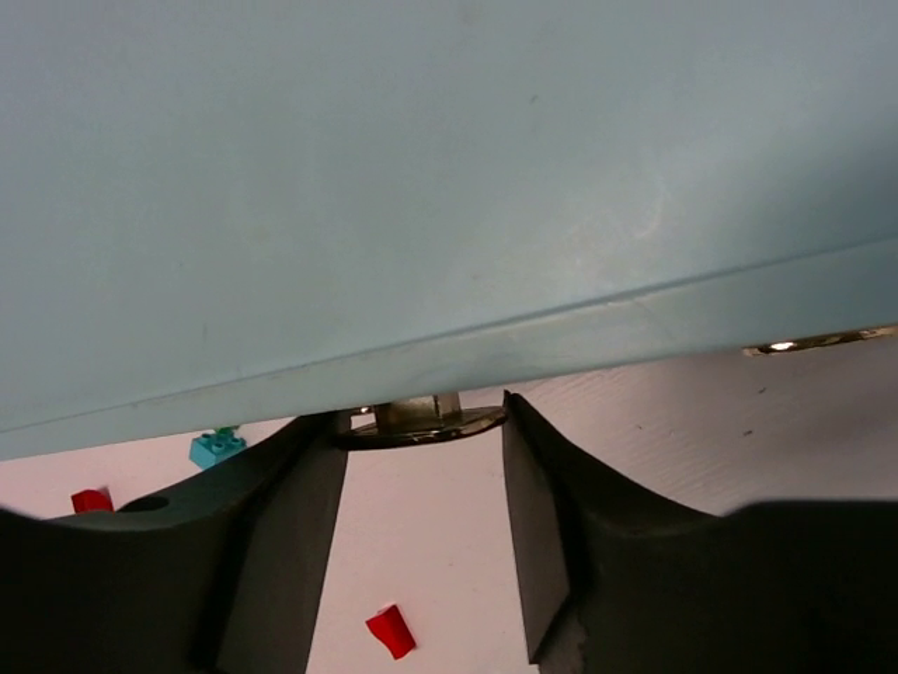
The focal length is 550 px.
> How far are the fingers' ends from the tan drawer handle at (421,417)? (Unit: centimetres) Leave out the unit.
2.7
